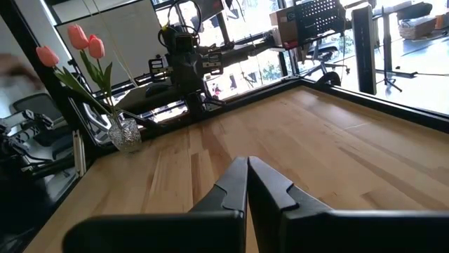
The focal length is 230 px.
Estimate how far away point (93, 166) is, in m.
0.68
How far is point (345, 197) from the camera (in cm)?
29.6
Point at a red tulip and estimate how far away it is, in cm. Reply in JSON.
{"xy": [95, 43], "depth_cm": 48.3}
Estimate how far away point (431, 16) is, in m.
3.80
